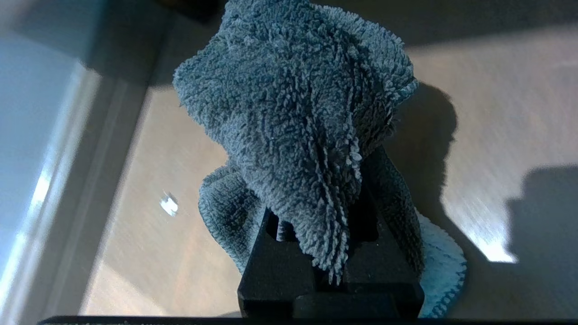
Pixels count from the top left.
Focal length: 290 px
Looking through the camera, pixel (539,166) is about 14.7 centimeters away.
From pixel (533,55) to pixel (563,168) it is 6.2 centimeters.
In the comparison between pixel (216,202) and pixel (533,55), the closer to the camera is pixel (216,202).
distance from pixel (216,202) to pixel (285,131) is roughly 5.1 centimeters
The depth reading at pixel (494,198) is 15.5 centimeters.
